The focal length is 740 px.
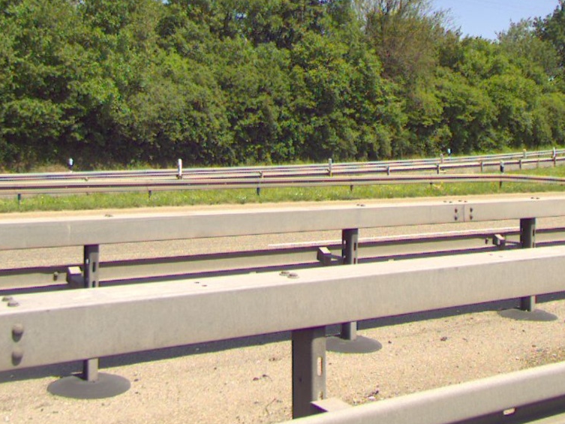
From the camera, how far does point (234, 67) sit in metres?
42.5

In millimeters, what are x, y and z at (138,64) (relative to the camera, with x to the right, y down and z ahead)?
(-7496, -7305, 37410)

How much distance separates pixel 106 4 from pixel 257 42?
10.0 meters

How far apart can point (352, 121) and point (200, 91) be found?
44.4 feet

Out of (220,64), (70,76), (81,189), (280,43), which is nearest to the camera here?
(81,189)

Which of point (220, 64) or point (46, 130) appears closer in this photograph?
point (46, 130)

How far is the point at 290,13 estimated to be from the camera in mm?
50516

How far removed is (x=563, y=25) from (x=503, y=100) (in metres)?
25.2

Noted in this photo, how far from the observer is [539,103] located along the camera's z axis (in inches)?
2531

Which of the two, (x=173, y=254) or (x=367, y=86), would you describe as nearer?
(x=173, y=254)

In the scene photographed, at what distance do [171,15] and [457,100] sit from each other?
22697mm

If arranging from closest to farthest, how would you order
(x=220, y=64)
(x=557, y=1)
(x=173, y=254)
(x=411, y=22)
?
(x=173, y=254), (x=220, y=64), (x=411, y=22), (x=557, y=1)

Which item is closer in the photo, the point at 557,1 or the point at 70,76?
the point at 70,76

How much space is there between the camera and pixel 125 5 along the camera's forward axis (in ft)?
143

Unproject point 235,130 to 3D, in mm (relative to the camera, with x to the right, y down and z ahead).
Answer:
(-2723, -4556, 42865)

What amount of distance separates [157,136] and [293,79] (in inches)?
409

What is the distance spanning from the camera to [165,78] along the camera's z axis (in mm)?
40834

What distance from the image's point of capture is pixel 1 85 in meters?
34.0

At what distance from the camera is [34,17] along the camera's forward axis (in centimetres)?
3485

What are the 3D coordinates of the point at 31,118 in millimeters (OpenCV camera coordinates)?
(-12172, -4333, 34864)

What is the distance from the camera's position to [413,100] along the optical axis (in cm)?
5386

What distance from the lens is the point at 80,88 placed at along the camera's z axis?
36783mm

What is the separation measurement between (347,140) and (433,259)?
4342 cm
